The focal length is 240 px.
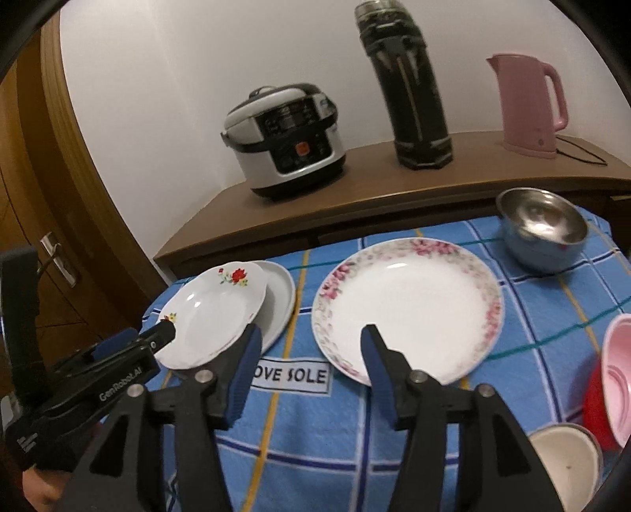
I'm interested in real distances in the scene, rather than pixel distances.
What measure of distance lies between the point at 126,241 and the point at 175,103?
0.480 metres

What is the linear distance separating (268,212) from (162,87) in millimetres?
590

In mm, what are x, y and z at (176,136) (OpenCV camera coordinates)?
(-388, -393, 557)

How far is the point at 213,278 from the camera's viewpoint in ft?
1.105

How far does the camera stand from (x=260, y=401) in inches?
7.46

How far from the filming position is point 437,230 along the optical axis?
0.288 m

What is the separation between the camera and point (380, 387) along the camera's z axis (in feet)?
0.266

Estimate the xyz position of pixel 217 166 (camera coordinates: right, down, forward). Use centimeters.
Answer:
(-30.7, -34.7, 72.6)

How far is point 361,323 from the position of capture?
21.9 cm

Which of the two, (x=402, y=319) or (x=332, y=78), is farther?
(x=332, y=78)

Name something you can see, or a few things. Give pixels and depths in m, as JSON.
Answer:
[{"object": "plain plate", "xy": [282, 299], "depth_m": 0.286}]

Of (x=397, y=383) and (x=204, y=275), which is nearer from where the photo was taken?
(x=397, y=383)

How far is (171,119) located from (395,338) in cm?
77.4

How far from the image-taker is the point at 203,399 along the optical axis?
0.064 meters

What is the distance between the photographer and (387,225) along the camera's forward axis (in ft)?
1.123

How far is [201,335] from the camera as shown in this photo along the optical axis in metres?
0.280

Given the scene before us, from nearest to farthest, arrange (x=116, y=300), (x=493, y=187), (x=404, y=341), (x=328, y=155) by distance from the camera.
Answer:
(x=404, y=341), (x=493, y=187), (x=328, y=155), (x=116, y=300)

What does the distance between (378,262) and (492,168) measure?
28.6cm
